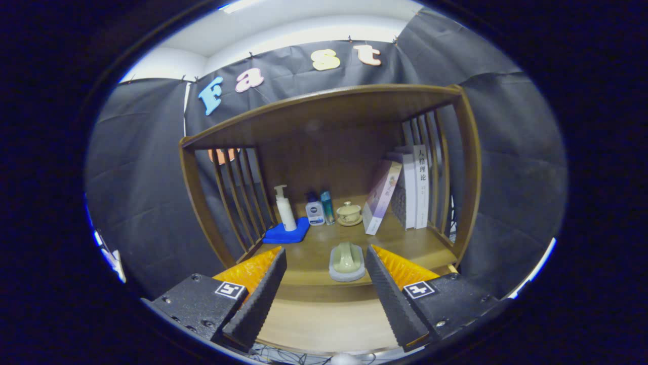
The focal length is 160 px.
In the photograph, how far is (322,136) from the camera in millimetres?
535

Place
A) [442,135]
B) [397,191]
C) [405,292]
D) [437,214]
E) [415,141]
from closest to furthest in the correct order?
[405,292]
[442,135]
[437,214]
[415,141]
[397,191]

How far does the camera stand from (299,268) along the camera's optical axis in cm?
33.2

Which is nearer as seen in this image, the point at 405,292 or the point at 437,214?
the point at 405,292

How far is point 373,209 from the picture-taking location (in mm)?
451

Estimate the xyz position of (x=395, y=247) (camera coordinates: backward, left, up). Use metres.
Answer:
(-0.360, -0.168, -0.182)

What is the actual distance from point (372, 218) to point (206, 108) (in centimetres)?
133.7

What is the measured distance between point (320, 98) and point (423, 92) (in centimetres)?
18.4

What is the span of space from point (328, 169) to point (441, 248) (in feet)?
1.48

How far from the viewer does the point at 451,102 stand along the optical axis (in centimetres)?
21.9

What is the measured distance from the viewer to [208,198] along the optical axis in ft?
3.02

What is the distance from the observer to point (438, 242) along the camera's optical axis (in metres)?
0.32

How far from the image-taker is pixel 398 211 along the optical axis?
48.4 centimetres

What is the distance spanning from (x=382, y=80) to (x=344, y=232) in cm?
108.3

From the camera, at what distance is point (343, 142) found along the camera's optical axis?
21.08 inches

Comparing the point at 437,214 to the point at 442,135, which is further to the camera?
the point at 437,214

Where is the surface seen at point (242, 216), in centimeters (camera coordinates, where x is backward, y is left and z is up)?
(-42.0, 25.2, -10.5)
